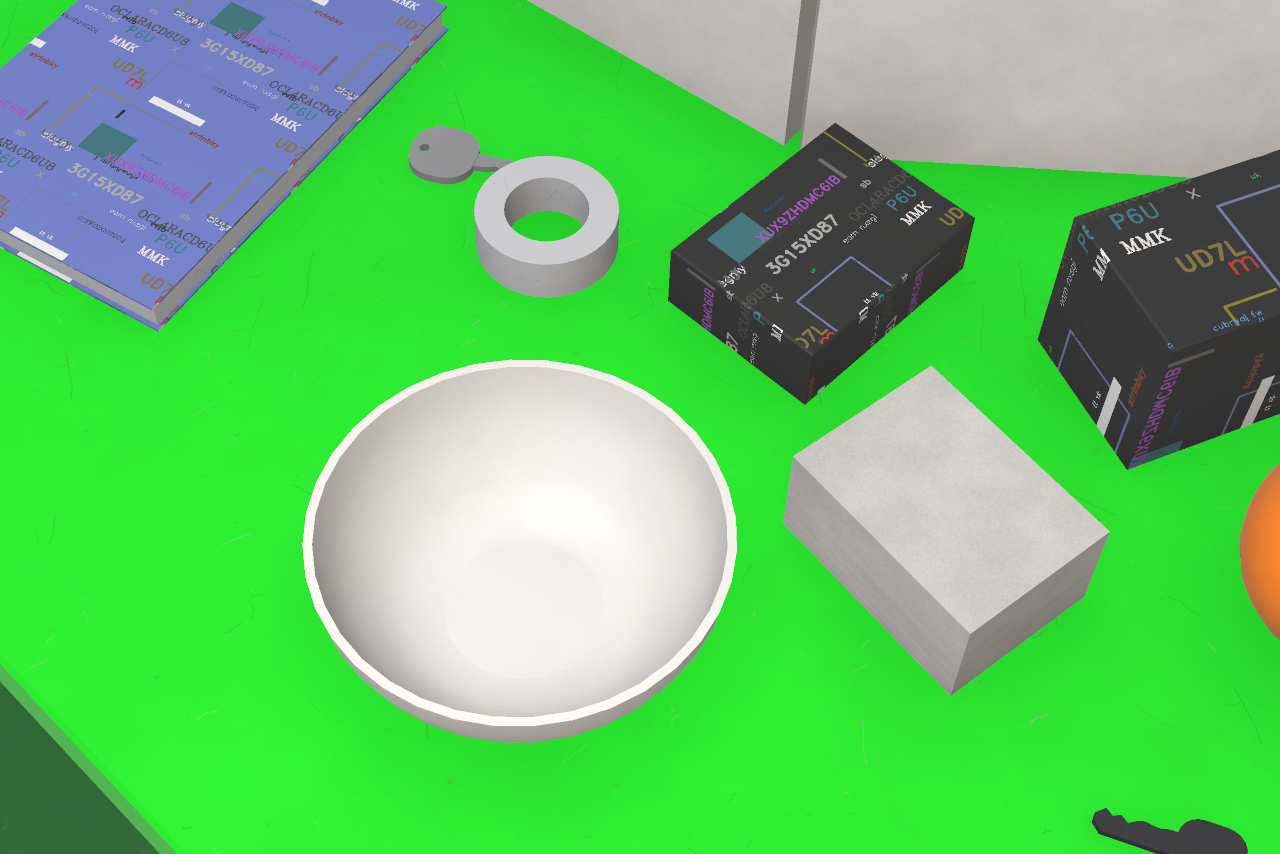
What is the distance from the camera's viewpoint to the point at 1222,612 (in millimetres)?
678

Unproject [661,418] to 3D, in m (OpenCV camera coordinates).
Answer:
(0.007, -0.003, 0.659)

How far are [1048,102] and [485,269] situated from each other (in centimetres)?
22.3

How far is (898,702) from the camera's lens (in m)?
0.66

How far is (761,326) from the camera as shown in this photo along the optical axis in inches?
28.06

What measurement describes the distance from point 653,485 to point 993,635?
0.402ft

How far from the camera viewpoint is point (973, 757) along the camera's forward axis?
0.64 m

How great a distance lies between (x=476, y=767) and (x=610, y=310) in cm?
19.2

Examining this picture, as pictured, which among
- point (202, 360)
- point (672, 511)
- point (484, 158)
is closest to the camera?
point (672, 511)

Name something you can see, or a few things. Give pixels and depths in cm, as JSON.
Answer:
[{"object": "bowl", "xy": [520, 549], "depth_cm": 68.1}, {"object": "block", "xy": [942, 528], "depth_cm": 64.6}]

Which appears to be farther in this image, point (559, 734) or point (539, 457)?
point (539, 457)

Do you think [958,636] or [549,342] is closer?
[958,636]

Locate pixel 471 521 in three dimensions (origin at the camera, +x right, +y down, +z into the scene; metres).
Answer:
(-0.058, 0.032, 0.685)

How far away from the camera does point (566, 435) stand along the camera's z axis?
682 mm

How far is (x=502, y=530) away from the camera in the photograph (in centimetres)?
68.5

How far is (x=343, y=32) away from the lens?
0.81 metres

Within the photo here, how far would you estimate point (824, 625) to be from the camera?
67.1 centimetres

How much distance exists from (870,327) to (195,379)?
24.5 centimetres
